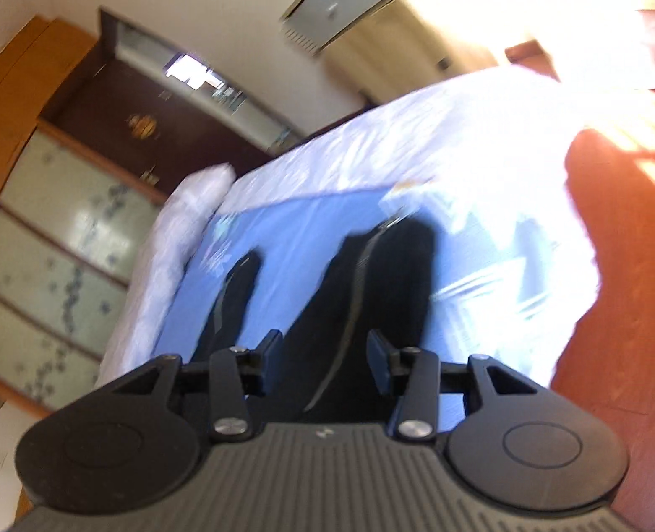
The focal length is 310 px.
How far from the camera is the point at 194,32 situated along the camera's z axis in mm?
1400

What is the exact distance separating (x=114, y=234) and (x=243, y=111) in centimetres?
158.7

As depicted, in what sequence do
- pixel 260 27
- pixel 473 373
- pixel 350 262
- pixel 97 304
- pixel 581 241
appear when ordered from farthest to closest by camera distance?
pixel 97 304 → pixel 260 27 → pixel 350 262 → pixel 581 241 → pixel 473 373

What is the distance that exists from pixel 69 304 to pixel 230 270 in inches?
78.99

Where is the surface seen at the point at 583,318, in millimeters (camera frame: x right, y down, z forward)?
(147, 30, 136)

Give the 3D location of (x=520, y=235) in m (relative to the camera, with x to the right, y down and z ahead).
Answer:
(0.134, -0.021, 0.191)

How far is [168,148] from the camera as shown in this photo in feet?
7.293

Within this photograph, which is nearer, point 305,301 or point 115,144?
point 305,301

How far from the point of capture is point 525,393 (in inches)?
2.68

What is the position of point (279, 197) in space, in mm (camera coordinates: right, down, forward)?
(-90, -128, 584)

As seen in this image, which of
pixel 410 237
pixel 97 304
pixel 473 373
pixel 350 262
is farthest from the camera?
pixel 97 304

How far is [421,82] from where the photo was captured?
2.805ft

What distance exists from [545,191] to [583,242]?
2.03 inches

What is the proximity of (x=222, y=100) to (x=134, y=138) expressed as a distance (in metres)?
0.877

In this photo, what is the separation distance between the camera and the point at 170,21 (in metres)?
1.328

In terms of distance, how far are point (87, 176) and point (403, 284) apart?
2416mm

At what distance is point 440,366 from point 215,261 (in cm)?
70.8

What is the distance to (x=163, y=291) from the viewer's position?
91.4cm

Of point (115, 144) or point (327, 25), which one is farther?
point (115, 144)

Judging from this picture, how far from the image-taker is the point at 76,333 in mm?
1726

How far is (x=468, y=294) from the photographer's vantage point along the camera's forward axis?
0.667 feet

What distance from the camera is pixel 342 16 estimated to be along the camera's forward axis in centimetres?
74.0

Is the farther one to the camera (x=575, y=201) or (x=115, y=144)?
(x=115, y=144)
